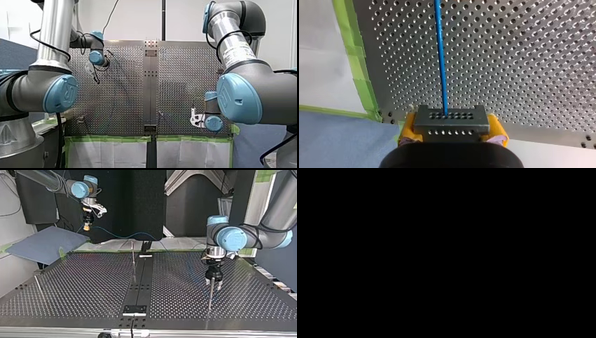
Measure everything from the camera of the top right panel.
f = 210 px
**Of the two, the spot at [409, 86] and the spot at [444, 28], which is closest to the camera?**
the spot at [444, 28]

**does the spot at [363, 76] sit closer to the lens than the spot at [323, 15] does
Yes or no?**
no

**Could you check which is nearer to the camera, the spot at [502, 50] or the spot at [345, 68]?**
the spot at [502, 50]

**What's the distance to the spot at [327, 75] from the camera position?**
around 0.518 m

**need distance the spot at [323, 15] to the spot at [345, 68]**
around 0.125 m

